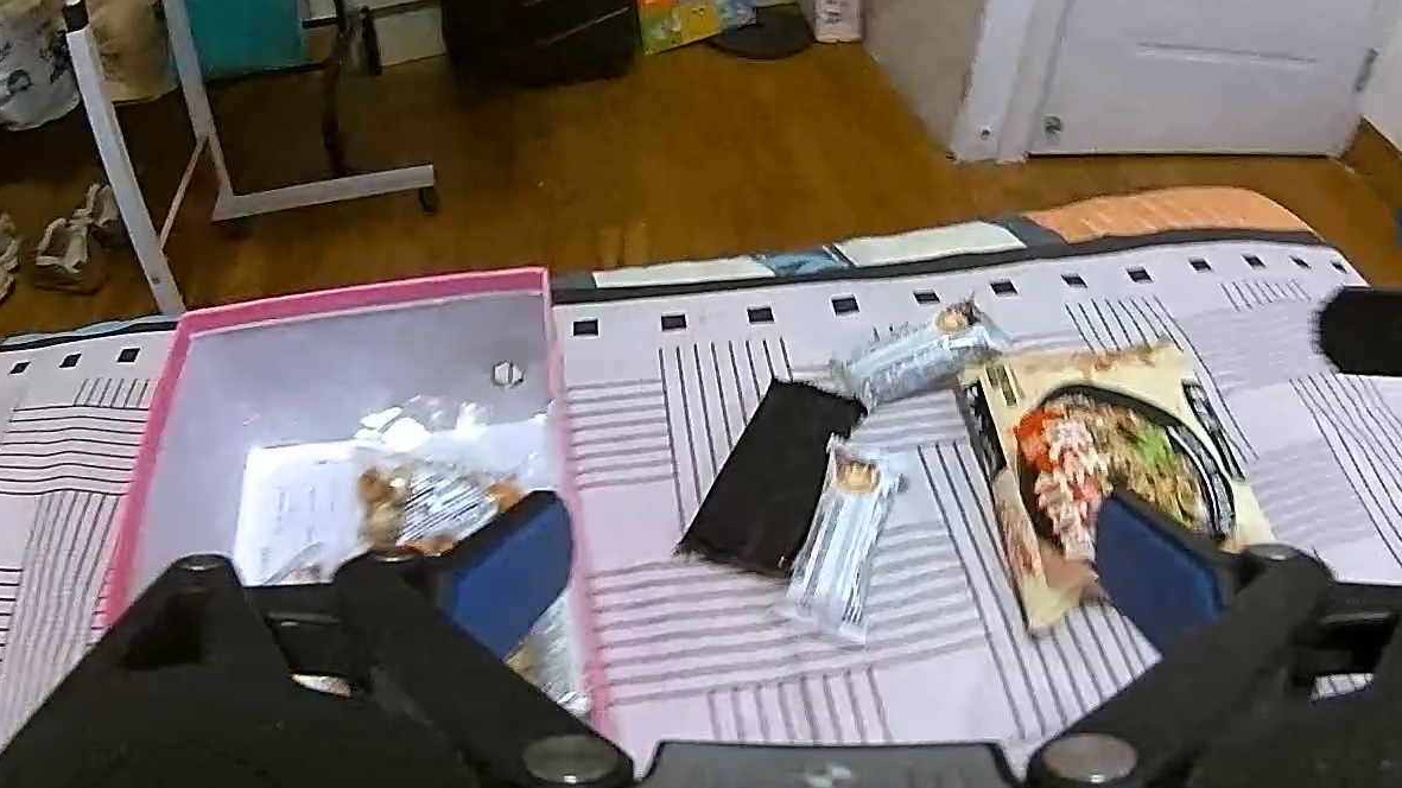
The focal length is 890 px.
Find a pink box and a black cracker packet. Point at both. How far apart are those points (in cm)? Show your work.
Pink box: at (289, 368), depth ≈ 41.4 cm
Black cracker packet: at (756, 513), depth ≈ 43.6 cm
Offset in the image plane ≈ 26.2 cm
Depth offset = 43.6 - 41.4 = 2.2 cm
Total distance = sqrt(offset in the image plane^2 + depth offset^2) = sqrt(26.2^2 + 2.2^2) = 26.3 cm
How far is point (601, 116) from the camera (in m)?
1.541
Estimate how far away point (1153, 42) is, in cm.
146.2
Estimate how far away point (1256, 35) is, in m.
1.502
